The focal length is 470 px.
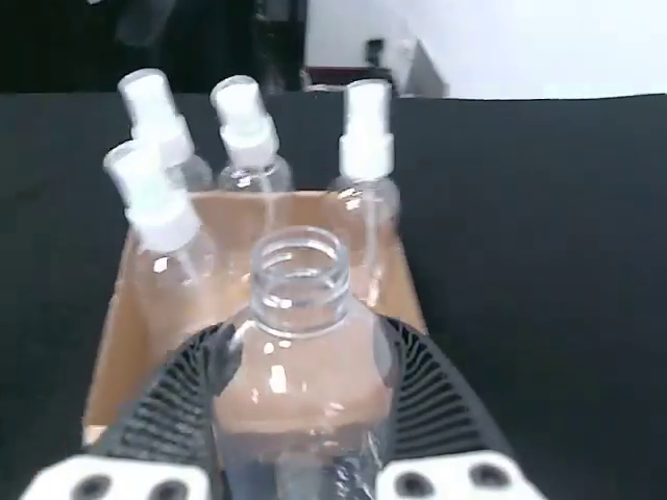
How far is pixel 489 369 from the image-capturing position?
273 mm

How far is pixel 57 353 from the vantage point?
0.870 ft

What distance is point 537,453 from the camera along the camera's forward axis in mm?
244

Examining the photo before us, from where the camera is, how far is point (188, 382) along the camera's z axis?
0.330 feet

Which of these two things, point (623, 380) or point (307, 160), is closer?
point (623, 380)

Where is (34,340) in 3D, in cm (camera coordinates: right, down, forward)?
(-16.7, 5.4, 27.0)

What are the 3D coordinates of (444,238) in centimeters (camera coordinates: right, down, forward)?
(8.2, -0.5, 33.2)

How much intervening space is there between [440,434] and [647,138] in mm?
422

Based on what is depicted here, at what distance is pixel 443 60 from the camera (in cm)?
112.7

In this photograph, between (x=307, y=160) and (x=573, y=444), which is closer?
(x=573, y=444)

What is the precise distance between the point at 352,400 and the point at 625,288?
0.912 feet

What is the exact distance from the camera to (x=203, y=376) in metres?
0.103

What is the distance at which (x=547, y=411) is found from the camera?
257 millimetres

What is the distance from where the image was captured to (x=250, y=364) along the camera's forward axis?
0.105 metres

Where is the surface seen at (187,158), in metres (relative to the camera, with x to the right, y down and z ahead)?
(-0.070, -0.043, 0.234)

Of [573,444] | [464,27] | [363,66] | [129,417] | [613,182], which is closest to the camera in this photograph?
[129,417]

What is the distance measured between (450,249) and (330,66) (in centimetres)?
159.3

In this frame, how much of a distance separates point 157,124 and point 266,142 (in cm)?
5.0

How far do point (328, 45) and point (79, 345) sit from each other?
166.9cm

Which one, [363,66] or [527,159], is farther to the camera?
[363,66]

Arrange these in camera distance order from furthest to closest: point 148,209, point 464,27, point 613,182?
point 464,27 → point 613,182 → point 148,209

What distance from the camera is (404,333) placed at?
115mm

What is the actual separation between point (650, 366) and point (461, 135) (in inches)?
8.67
